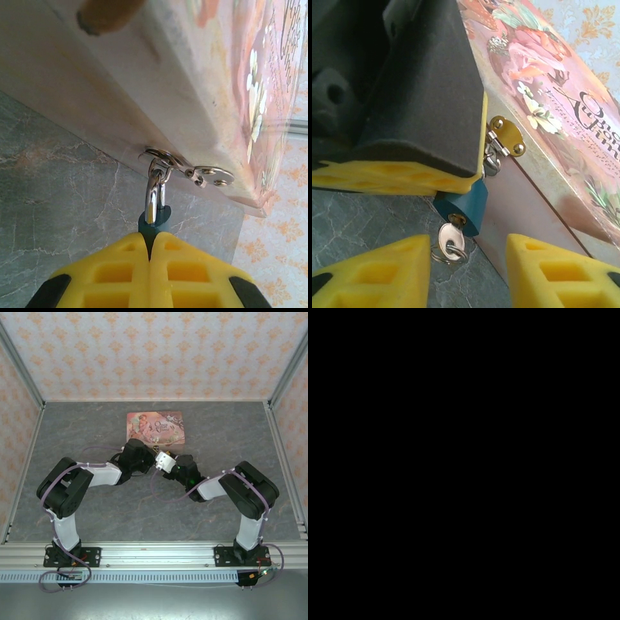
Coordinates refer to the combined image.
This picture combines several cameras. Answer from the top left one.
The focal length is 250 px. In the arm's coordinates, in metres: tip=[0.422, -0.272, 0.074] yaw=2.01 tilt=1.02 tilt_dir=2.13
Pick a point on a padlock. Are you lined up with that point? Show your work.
Padlock: pixel (158, 221)
Where the gripper would land if lowered vertically: (46, 204)
Error right in the image: about 0.004 m
Error up in the image: about 0.009 m (measured in the arm's xy plane; from this camera angle, the point appears below the landing spot)
Image right, in the arm's axes = (cos(yaw), sin(yaw)) = (cos(2.01), sin(2.01)) = (-0.425, 0.905)
Image up, in the arm's axes = (-sin(yaw), cos(yaw)) = (-0.905, -0.425)
Move = error right * image right + error up * image up = 0.004 * (-0.425, 0.905) + 0.009 * (-0.905, -0.425) = (-0.010, 0.000) m
Target = tip + move = (0.422, -0.272) + (-0.010, 0.000) = (0.412, -0.272) m
Distance to move = sqrt((-0.010)^2 + 0.000^2) = 0.010 m
Lined up (within 0.02 m)? 0.010 < 0.02, so yes
